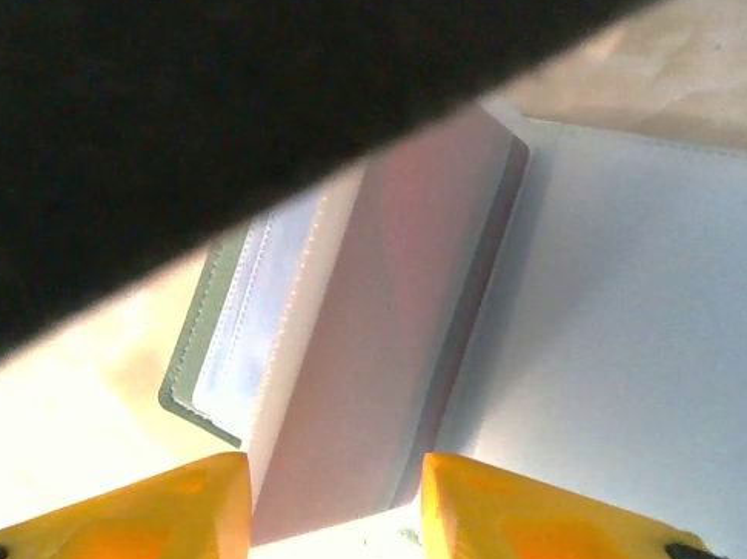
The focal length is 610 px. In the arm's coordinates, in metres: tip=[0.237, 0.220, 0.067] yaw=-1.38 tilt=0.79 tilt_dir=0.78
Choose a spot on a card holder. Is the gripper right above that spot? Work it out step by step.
Card holder: pixel (657, 297)
Where the gripper would land: (447, 445)
Error right in the image ~ 0.045 m
Error up in the image ~ 0.030 m
Image right, in the arm's axes = (cos(yaw), sin(yaw)) = (cos(-1.38), sin(-1.38)) = (0.190, -0.982)
Image up, in the arm's axes = (-sin(yaw), cos(yaw)) = (0.982, 0.190)
Move = error right * image right + error up * image up = 0.045 * (0.190, -0.982) + 0.030 * (0.982, 0.190) = (0.038, -0.038) m
Target = tip + move = (0.237, 0.220) + (0.038, -0.038) = (0.275, 0.182) m
Distance to move = sqrt(0.038**2 + (-0.038)**2) = 0.054 m
Lined up (within 0.02 m)? 0.054 >= 0.02, so no
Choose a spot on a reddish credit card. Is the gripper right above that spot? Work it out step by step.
Reddish credit card: pixel (388, 326)
Where the gripper would land: (447, 445)
Error right in the image ~ -0.001 m
Error up in the image ~ 0.025 m
Image right, in the arm's axes = (cos(yaw), sin(yaw)) = (cos(-1.38), sin(-1.38)) = (0.190, -0.982)
Image up, in the arm's axes = (-sin(yaw), cos(yaw)) = (0.982, 0.190)
Move = error right * image right + error up * image up = -0.001 * (0.190, -0.982) + 0.025 * (0.982, 0.190) = (0.024, 0.006) m
Target = tip + move = (0.237, 0.220) + (0.024, 0.006) = (0.261, 0.226) m
Distance to move = sqrt(0.024**2 + 0.006**2) = 0.025 m
Lined up (within 0.02 m)? 0.025 >= 0.02, so no
